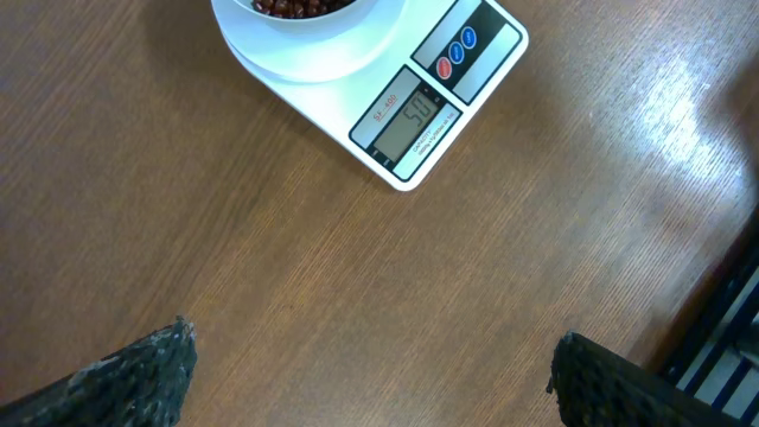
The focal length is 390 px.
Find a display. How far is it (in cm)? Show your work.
Location: (418, 113)
Endpoints: (384, 153), (428, 99)
Span in pixels = √((428 − 384)² + (153 − 99)²) = 70 px
Physical span ≈ 5.1 cm
Distance = focal length × physical span / span in pixels = 390 × 5.1 / 70 = 28.4 cm
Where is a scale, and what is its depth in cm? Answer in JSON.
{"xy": [391, 78], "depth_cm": 27.9}
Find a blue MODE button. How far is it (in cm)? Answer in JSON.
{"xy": [467, 33], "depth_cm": 28.1}
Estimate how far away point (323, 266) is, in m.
0.297
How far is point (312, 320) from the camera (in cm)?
29.5
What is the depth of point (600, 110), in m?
0.294
